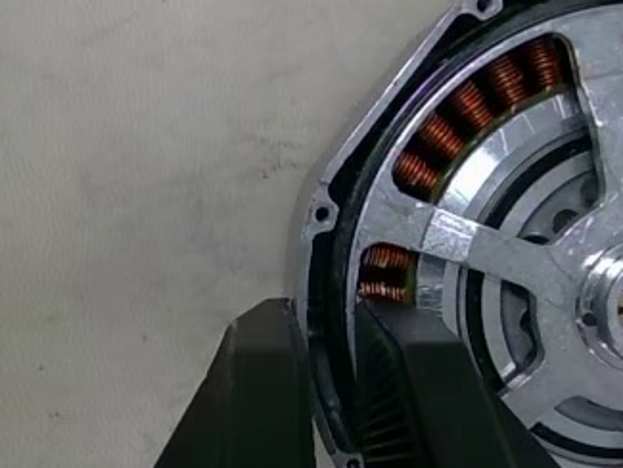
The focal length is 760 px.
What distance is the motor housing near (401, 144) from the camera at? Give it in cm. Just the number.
11.9
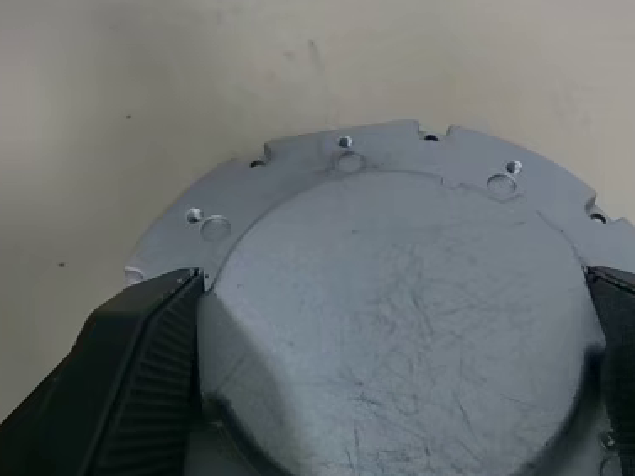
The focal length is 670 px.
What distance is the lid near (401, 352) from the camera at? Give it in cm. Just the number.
9.1
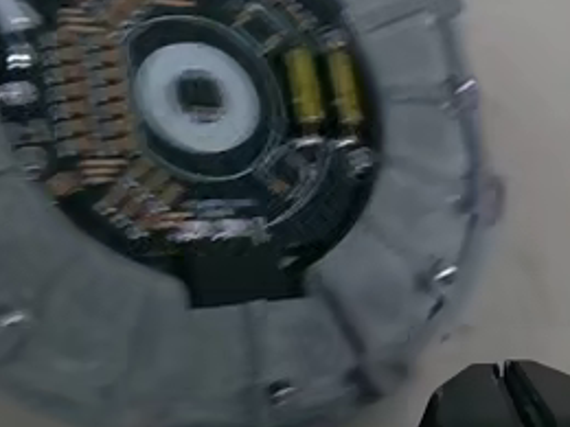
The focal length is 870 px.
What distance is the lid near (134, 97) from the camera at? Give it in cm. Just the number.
10.8
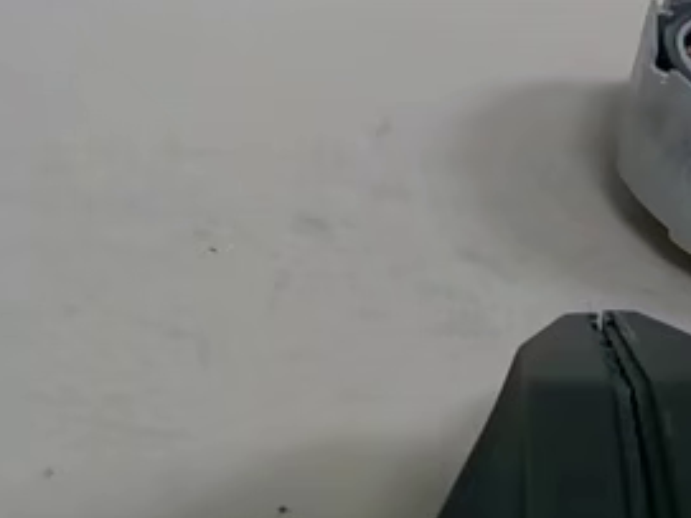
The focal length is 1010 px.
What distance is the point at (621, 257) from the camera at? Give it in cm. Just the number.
16.9
